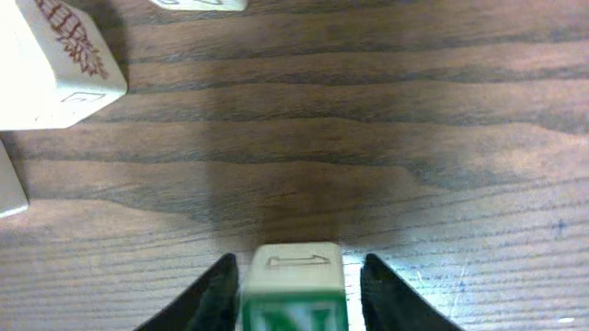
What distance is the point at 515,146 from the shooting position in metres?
0.10

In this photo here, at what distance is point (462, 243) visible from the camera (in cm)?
10.4

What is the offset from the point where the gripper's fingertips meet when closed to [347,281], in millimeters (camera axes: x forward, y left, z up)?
(14, -20, -9)

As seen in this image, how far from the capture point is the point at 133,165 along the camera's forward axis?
0.11 metres

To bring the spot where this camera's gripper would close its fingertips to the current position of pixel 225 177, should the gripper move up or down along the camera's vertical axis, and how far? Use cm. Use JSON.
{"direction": "up", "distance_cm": 2.9}

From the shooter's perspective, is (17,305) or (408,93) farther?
(17,305)

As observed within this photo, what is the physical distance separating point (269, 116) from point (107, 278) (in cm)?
9.1

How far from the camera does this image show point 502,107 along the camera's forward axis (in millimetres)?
96

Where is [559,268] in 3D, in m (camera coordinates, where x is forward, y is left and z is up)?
(0.103, -0.091, -0.036)

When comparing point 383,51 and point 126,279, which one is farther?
point 126,279

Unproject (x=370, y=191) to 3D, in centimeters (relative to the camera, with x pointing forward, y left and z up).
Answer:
(10.3, -2.5, -0.9)

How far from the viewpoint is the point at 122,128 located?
10.6 centimetres

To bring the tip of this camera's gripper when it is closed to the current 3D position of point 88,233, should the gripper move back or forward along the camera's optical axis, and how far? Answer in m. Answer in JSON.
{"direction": "forward", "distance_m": 0.019}

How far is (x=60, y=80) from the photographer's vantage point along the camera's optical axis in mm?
76

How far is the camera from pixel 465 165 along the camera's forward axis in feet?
0.33

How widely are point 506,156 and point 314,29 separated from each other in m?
0.08

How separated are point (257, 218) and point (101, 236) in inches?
2.42

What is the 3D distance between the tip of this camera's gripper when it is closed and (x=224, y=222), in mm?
32

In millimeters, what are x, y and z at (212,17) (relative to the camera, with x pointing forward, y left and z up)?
(98, 28, 49)

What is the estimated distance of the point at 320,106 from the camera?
0.328 feet

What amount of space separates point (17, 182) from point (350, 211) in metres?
0.12

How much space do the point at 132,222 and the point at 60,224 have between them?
3.0cm

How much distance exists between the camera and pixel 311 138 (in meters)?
0.10

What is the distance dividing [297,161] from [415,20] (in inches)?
2.31
